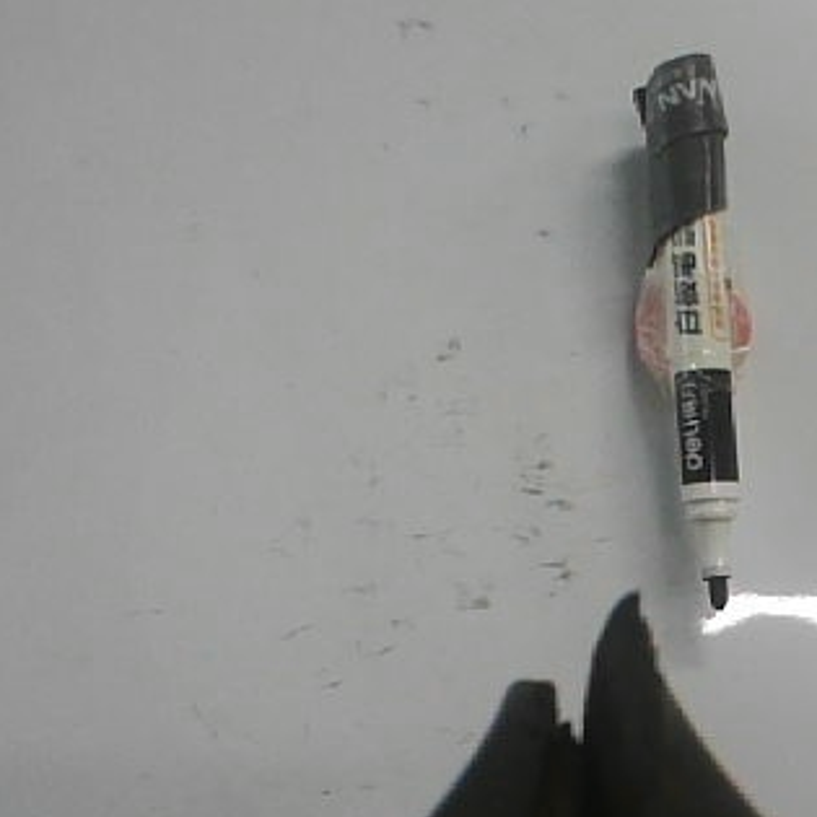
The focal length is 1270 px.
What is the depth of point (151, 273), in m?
0.329
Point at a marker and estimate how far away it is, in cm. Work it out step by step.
Position in the image: (680, 107)
Edge pixels: (675, 59), (729, 575)
Apparent size = √((729 - 675)² + (575 - 59)²) = 519 px
Physical size ≈ 12.4 cm
Depth = focal length · physical size / apparent size = 1270 · 12.4 / 519 = 30.3 cm
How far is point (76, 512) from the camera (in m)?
0.324
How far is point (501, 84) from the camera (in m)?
0.330
